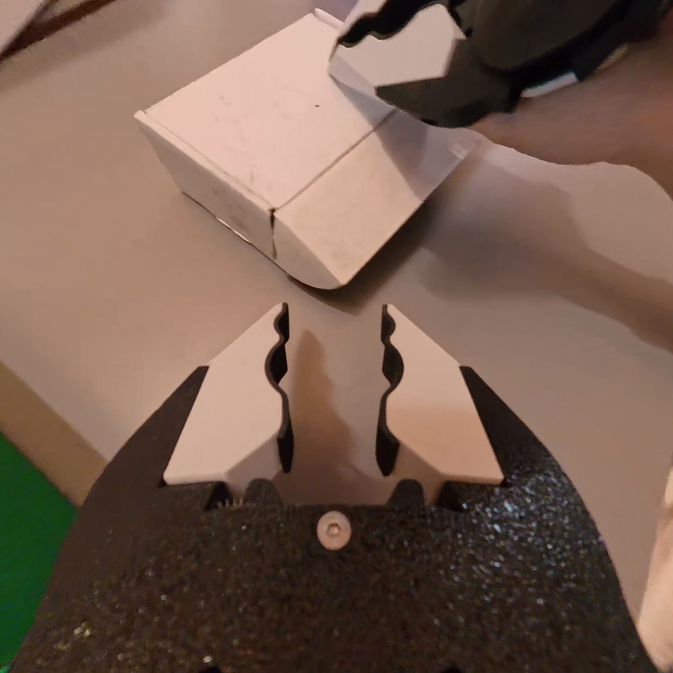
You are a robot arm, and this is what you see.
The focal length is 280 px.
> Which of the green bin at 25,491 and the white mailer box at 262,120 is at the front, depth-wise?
green bin
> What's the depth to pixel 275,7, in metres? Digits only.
0.291
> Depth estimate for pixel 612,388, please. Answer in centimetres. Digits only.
18.4
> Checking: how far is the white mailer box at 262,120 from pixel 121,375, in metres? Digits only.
0.171
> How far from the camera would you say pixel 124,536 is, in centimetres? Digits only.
5.2
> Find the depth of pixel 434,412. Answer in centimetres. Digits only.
7.8
